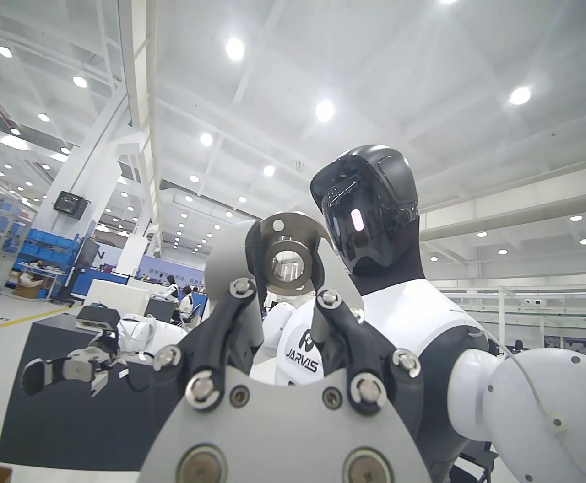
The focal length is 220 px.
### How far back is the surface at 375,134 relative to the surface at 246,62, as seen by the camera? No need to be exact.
76 cm

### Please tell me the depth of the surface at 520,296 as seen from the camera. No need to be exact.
557 cm

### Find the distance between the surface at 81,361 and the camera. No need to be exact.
39 cm

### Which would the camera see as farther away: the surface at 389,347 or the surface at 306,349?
the surface at 306,349

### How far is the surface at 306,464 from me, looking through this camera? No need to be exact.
5 cm

